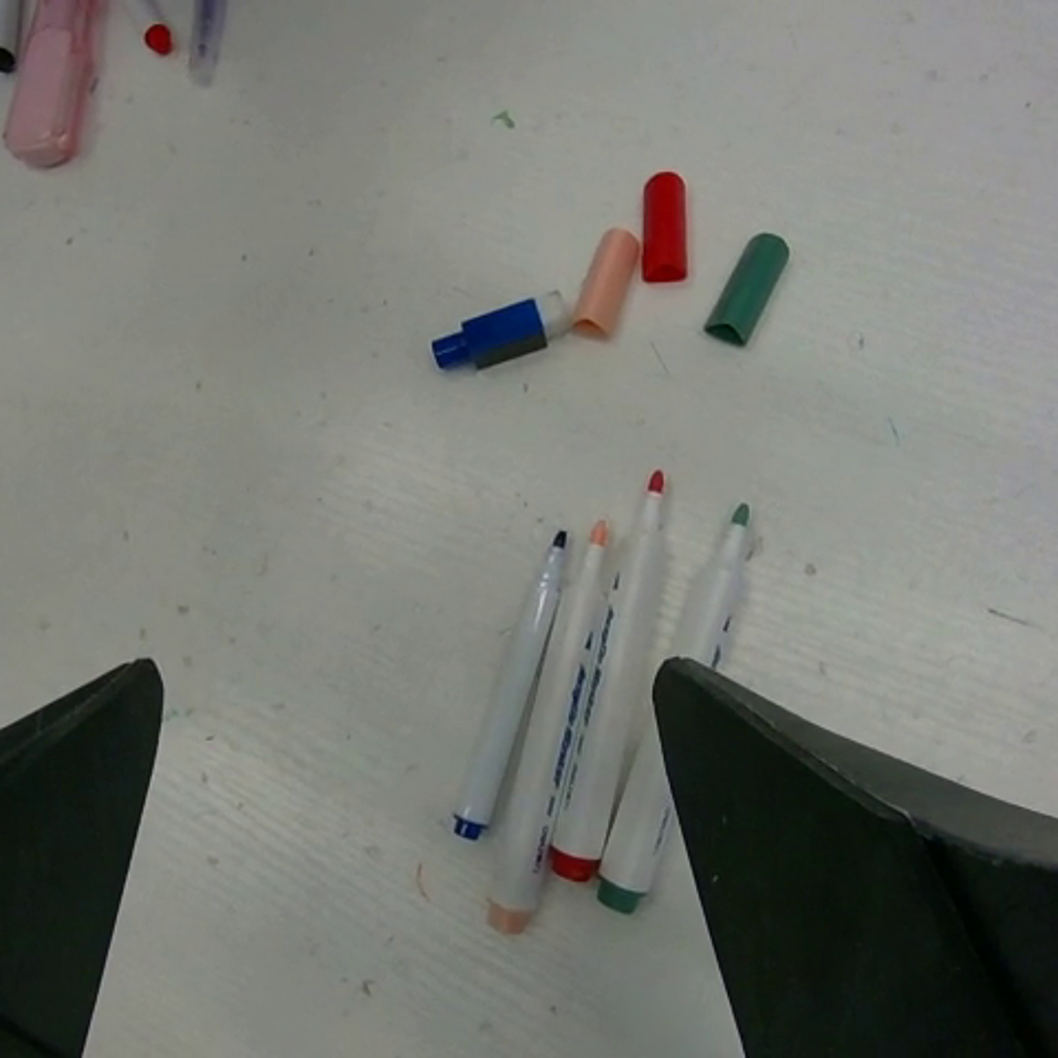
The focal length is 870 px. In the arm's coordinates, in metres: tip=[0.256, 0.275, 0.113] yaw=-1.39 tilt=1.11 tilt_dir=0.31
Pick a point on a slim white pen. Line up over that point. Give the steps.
Slim white pen: at (521, 849)
Where the gripper would land: (498, 680)
Gap right in the picture ≈ 0.006 m
Gap up in the picture ≈ -0.045 m
Picture right, in the arm's axes = (cos(yaw), sin(yaw)) = (cos(-1.39), sin(-1.39)) = (0.180, -0.984)
Picture up, in the arm's axes = (-sin(yaw), cos(yaw)) = (0.984, 0.180)
Move = gap right · picture right + gap up · picture up = 0.006 · (0.180, -0.984) + (-0.045) · (0.984, 0.180) = (-0.043, -0.014) m
Goal = tip + move = (0.256, 0.275) + (-0.043, -0.014) = (0.213, 0.261) m
Distance to move = √((-0.043)² + (-0.014)²) = 0.045 m
Lined up before the move (within 0.02 m)? 0.045 ≥ 0.02, so no
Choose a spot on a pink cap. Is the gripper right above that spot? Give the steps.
Pink cap: at (613, 263)
Where the gripper would land: (498, 680)
Gap right in the picture ≈ 0.037 m
Gap up in the picture ≈ 0.119 m
Picture right, in the arm's axes = (cos(yaw), sin(yaw)) = (cos(-1.39), sin(-1.39)) = (0.180, -0.984)
Picture up, in the arm's axes = (-sin(yaw), cos(yaw)) = (0.984, 0.180)
Move = gap right · picture right + gap up · picture up = 0.037 · (0.180, -0.984) + 0.119 · (0.984, 0.180) = (0.124, -0.015) m
Goal = tip + move = (0.256, 0.275) + (0.124, -0.015) = (0.380, 0.260) m
Distance to move = √(0.124² + (-0.015)²) = 0.125 m
Lined up (within 0.02 m)? 0.125 ≥ 0.02, so no
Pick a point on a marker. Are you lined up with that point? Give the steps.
Marker: at (508, 710)
Where the gripper would land: (498, 680)
Gap right in the picture ≈ 0.003 m
Gap up in the picture ≈ -0.008 m
Picture right, in the arm's axes = (cos(yaw), sin(yaw)) = (cos(-1.39), sin(-1.39)) = (0.180, -0.984)
Picture up, in the arm's axes = (-sin(yaw), cos(yaw)) = (0.984, 0.180)
Move = gap right · picture right + gap up · picture up = 0.003 · (0.180, -0.984) + (-0.008) · (0.984, 0.180) = (-0.007, -0.004) m
Goal = tip + move = (0.256, 0.275) + (-0.007, -0.004) = (0.249, 0.271) m
Distance to move = √((-0.007)² + (-0.004)²) = 0.008 m
Lined up (within 0.02 m)? 0.008 < 0.02, so yes
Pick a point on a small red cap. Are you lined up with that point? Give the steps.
Small red cap: at (569, 869)
Where the gripper would land: (498, 680)
Gap right in the picture ≈ 0.018 m
Gap up in the picture ≈ -0.049 m
Picture right, in the arm's axes = (cos(yaw), sin(yaw)) = (cos(-1.39), sin(-1.39)) = (0.180, -0.984)
Picture up, in the arm's axes = (-sin(yaw), cos(yaw)) = (0.984, 0.180)
Move = gap right · picture right + gap up · picture up = 0.018 · (0.180, -0.984) + (-0.049) · (0.984, 0.180) = (-0.045, -0.027) m
Goal = tip + move = (0.256, 0.275) + (-0.045, -0.027) = (0.211, 0.248) m
Distance to move = √((-0.045)² + (-0.027)²) = 0.052 m
Lined up (within 0.02 m)? 0.052 ≥ 0.02, so no
